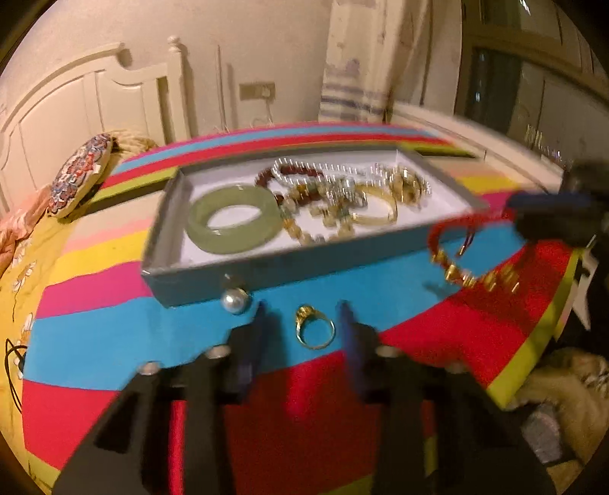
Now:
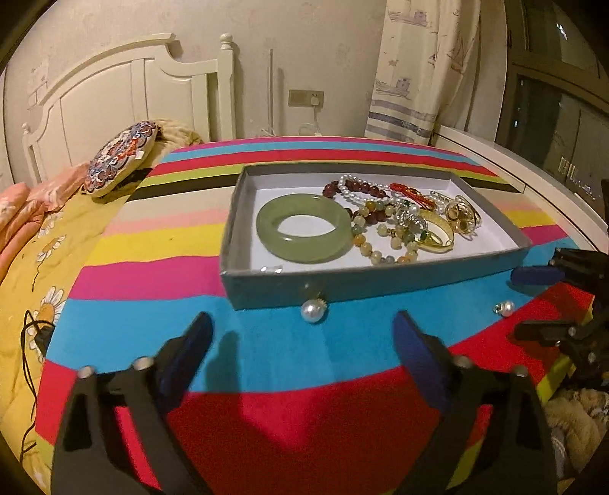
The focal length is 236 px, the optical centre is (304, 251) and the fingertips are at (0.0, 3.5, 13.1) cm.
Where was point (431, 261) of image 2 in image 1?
[361, 235]
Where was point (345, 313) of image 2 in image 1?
[270, 301]
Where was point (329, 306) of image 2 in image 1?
[253, 294]
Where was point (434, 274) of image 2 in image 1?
[367, 250]
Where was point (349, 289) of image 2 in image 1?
[269, 274]
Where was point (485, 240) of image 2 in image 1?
[435, 209]
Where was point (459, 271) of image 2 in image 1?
[398, 243]
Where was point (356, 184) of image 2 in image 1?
[293, 169]
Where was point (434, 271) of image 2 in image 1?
[368, 246]
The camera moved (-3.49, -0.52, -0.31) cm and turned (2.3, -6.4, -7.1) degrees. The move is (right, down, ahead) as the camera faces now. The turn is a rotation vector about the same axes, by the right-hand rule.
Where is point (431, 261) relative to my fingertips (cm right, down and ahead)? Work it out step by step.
Same point in image 1: (361, 235)
Lens distortion: too large to triangulate
Estimated depth ≈ 13.8 cm
Right of the camera ≈ 8.3 cm
Down from the camera ≈ 0.7 cm
Offset = (right, down, depth) - fingertips = (8.3, 0.7, 13.8) - (0.0, 3.5, 13.1) = (8.3, -2.8, 0.7) cm
Would closing now pinch that exact spot? no
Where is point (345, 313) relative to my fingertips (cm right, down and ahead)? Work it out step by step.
Same point in image 1: (270, 301)
Lens distortion: small
Without the rotation = (270, 301) rotated by (-2.3, 6.4, 7.1) degrees = (290, 307)
Parallax in x = 290 - 345 = -55 px
Pixels from centre = 290 - 304 = -14 px
Depth = (focal length × move right - pixels from centre × move ahead) / parallax = (236 × (-3.49) - (-14) × (-0.31)) / (-55) = (-823.64 - 4.34) / (-55) = -827.98 / (-55) = 15.1 cm
Right of the camera ≈ 2.8 cm
Down from the camera ≈ 4.2 cm
Offset = (right, down, depth) - fingertips = (2.8, 4.2, 15.1) - (0.0, 3.5, 13.1) = (2.8, 0.7, 2.0) cm
Would closing now pinch that exact spot? no
